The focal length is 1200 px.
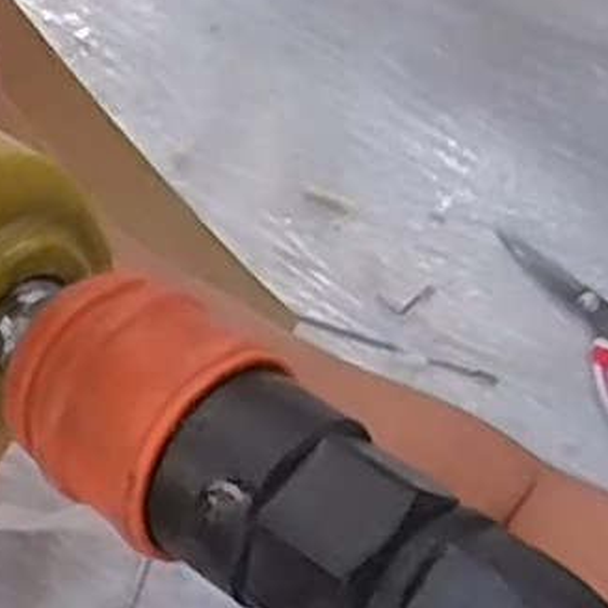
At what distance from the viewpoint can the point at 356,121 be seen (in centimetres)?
83.0

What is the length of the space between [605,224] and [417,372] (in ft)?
0.547

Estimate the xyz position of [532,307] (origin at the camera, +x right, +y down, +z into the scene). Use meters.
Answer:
(0.155, 0.002, 0.814)

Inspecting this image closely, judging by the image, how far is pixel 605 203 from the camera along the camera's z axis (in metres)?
0.829

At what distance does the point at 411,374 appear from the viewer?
2.633 ft

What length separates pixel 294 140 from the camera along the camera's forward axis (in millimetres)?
825

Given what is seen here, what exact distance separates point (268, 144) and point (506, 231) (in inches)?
6.87

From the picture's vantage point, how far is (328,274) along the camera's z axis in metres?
0.813

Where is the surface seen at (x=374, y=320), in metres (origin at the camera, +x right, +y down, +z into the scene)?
(0.048, 0.011, 0.809)

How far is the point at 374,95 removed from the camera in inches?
32.89

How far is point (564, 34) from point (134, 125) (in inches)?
12.28

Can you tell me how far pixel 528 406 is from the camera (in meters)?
0.801

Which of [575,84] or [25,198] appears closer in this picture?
[25,198]

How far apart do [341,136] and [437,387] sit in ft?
0.606

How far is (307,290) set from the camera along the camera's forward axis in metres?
0.812

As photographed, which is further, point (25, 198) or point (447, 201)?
point (447, 201)

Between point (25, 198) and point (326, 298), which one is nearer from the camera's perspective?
point (25, 198)

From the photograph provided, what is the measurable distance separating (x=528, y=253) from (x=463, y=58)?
0.145 meters

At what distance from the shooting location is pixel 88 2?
2.776 ft

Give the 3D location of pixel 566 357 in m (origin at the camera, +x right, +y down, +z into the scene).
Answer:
(0.176, 0.036, 0.809)

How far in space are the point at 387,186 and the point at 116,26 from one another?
224mm
